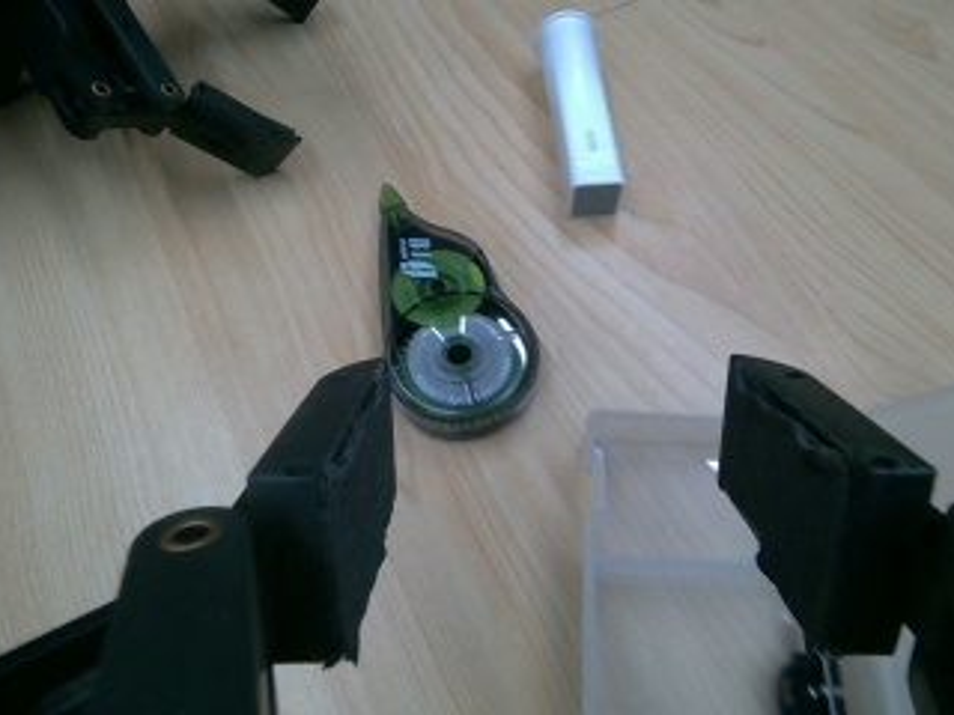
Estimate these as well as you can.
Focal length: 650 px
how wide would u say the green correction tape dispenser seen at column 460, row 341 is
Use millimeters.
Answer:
Best guess: 43 millimeters.
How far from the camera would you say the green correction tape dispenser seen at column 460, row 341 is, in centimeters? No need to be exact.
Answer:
21 centimeters.
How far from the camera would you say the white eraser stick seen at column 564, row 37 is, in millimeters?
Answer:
Around 260 millimeters.
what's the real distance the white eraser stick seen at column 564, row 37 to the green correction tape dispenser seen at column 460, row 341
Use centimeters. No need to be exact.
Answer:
14 centimeters or so.
